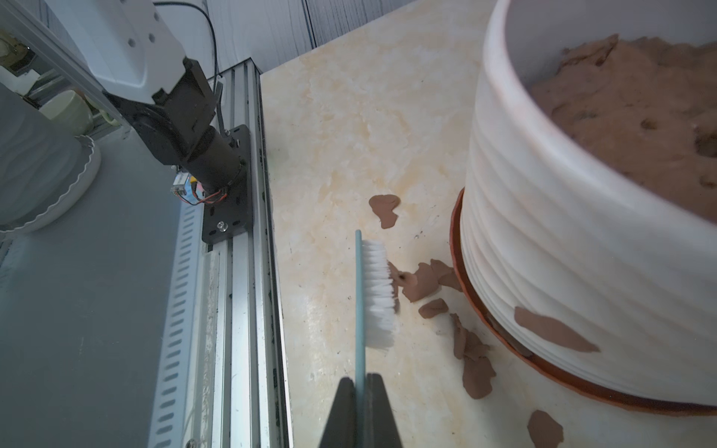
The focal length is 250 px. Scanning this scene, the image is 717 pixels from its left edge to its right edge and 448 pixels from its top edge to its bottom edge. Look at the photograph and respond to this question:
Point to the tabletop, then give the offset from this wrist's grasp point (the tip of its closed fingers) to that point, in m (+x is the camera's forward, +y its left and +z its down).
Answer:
(349,116), offset (0.272, 0.009, -0.210)

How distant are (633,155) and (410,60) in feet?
1.140

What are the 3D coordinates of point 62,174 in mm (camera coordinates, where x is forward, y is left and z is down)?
(437, 510, -96)

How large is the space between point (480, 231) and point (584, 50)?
12.0 centimetres

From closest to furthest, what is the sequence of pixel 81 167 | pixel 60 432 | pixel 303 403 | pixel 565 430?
pixel 565 430, pixel 303 403, pixel 60 432, pixel 81 167

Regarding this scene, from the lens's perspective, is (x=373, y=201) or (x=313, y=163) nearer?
(x=373, y=201)

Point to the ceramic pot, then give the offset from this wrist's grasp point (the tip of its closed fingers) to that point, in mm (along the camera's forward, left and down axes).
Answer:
(543, 240), offset (-5, -68, -48)

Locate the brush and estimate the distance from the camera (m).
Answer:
(376, 295), 0.110 m

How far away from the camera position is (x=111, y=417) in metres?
0.260

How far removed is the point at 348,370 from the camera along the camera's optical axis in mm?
220

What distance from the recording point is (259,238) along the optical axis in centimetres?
31.1

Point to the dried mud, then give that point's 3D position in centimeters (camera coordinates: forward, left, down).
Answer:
(551,329), at (12.3, -9.7, 4.4)

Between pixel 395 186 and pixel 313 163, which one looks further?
pixel 313 163

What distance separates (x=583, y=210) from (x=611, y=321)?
0.166 ft

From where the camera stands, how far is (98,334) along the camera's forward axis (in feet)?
1.024

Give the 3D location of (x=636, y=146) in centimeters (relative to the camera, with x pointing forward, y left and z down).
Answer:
(11.7, -13.1, -3.8)

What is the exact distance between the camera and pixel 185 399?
24.8cm

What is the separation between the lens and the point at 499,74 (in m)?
0.085

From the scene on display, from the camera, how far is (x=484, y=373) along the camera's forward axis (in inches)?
7.53

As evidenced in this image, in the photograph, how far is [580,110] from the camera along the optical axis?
0.134m

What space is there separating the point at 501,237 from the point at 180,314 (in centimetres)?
33.7
